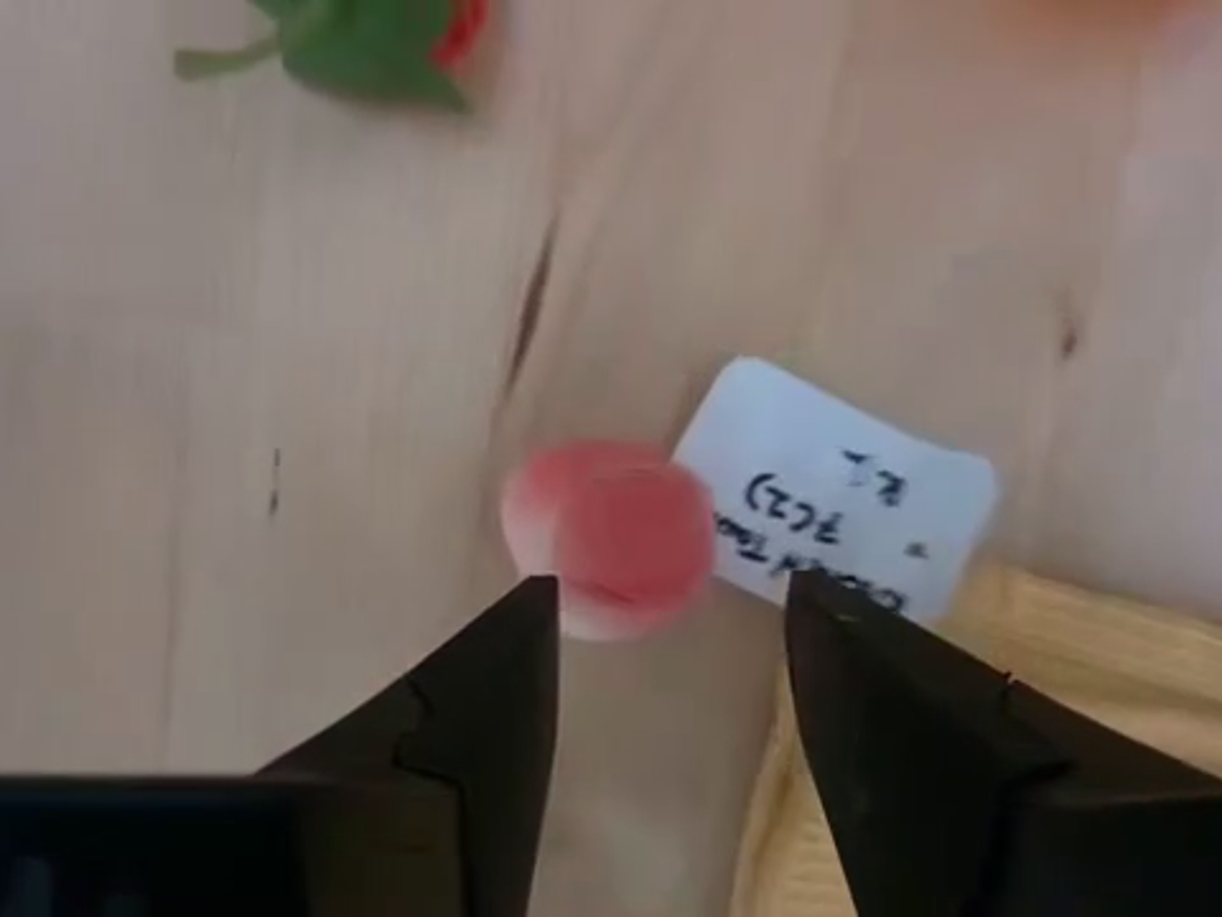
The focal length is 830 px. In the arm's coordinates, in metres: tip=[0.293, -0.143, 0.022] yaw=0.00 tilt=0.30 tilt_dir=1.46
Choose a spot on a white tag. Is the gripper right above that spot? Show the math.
White tag: pixel (843, 497)
Where the gripper would land: (654, 610)
Error right in the picture ≈ 0.026 m
Error up in the picture ≈ 0.015 m
Picture right, in the arm's axes = (cos(yaw), sin(yaw)) = (cos(0.00), sin(0.00)) = (1.000, 0.000)
Picture up, in the arm's axes = (-sin(yaw), cos(yaw)) = (0.000, 1.000)
Move = error right × picture right + error up × picture up = 0.026 × (1.000, 0.000) + 0.015 × (0.000, 1.000) = (0.026, 0.015) m
Goal = tip + move = (0.293, -0.143) + (0.026, 0.015) = (0.319, -0.128) m
Distance to move = √(0.026² + 0.015²) = 0.030 m
Lined up (within 0.02 m)? 0.030 ≥ 0.02, so no
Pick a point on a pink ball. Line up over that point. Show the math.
Pink ball: pixel (607, 508)
Where the gripper would land: (654, 610)
Error right in the picture ≈ -0.007 m
Error up in the picture ≈ 0.015 m
Picture right, in the arm's axes = (cos(yaw), sin(yaw)) = (cos(0.00), sin(0.00)) = (1.000, 0.000)
Picture up, in the arm's axes = (-sin(yaw), cos(yaw)) = (0.000, 1.000)
Move = error right × picture right + error up × picture up = -0.007 × (1.000, 0.000) + 0.015 × (0.000, 1.000) = (-0.007, 0.015) m
Goal = tip + move = (0.293, -0.143) + (-0.007, 0.015) = (0.286, -0.128) m
Distance to move = √((-0.007)² + 0.015²) = 0.017 m
Lined up already (within 0.02 m)? 0.017 < 0.02, so yes
